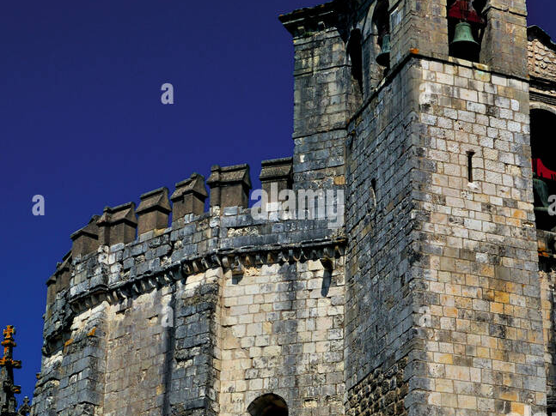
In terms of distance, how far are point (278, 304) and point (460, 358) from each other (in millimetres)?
4831

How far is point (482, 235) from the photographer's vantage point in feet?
79.3

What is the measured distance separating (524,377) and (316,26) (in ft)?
28.8

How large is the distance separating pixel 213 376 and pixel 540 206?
6.69m

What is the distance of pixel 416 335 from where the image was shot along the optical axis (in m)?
23.1

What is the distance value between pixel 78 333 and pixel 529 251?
980 centimetres

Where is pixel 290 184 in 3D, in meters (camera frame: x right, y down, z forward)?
(0.22, -0.43, 28.18)

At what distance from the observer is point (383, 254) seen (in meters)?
24.8

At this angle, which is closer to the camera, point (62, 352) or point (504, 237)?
point (504, 237)

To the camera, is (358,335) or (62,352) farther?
(62,352)

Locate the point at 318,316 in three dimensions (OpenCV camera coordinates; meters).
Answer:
(0.71, 1.92, 26.55)

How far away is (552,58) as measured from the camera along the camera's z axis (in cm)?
2856

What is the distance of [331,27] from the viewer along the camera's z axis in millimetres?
28743

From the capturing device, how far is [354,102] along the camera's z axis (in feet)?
92.1

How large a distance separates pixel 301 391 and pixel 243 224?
3.50 meters

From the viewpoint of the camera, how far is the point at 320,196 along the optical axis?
90.0ft

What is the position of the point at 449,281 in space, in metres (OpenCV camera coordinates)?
(2.67, 1.15, 23.57)

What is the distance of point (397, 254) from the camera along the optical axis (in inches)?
955

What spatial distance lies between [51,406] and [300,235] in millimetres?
6446

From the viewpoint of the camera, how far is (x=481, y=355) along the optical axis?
23224 mm
